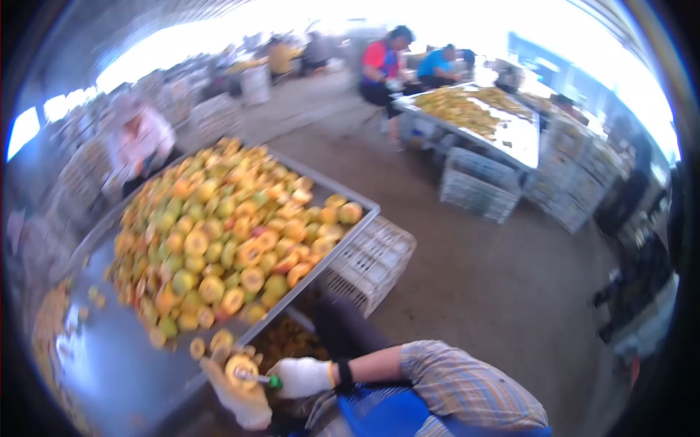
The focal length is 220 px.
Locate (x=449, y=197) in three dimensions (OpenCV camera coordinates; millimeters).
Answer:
(692, -126, 1343)

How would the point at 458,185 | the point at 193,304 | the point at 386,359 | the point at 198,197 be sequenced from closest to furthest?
the point at 386,359, the point at 193,304, the point at 198,197, the point at 458,185

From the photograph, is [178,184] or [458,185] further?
[458,185]

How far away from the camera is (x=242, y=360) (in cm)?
29.5

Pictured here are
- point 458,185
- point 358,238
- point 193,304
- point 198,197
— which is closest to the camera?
point 193,304

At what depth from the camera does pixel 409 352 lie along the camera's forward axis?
32.5cm

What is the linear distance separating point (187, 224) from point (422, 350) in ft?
2.18

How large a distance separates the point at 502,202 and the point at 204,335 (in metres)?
1.59

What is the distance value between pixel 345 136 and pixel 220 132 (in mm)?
1246

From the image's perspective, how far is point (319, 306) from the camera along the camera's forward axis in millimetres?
597

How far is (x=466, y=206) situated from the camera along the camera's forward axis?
4.267ft

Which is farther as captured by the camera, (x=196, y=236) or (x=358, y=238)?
(x=358, y=238)

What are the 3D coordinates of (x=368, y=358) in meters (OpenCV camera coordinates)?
(0.046, 0.257, 0.344)

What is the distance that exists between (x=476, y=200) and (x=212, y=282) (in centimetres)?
141.5

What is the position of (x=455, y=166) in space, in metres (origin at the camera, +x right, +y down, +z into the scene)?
(0.775, -0.349, 1.381)

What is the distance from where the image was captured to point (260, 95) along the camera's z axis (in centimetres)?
259.3

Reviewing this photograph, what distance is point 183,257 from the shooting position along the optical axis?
48.9cm

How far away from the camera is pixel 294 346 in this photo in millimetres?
638

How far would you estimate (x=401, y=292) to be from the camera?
3.144 ft

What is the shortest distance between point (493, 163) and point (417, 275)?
1.03 meters

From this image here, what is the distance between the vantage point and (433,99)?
133.6 centimetres

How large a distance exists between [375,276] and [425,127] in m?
1.51

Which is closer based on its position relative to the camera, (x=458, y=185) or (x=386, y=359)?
(x=386, y=359)
